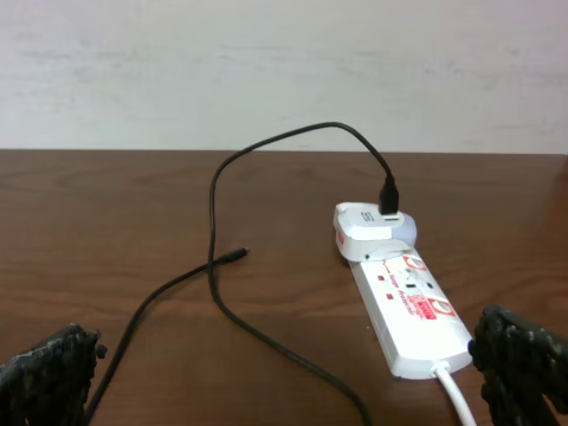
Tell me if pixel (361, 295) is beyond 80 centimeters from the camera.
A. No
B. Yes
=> A
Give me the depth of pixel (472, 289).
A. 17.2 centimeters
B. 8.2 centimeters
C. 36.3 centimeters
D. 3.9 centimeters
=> C
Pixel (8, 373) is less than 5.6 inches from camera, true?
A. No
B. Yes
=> B
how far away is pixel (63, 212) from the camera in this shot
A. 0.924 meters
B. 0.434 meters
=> B
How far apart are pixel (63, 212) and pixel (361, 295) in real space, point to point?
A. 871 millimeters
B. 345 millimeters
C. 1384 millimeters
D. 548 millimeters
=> B
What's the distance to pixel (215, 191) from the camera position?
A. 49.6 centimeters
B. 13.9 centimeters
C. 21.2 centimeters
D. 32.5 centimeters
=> A
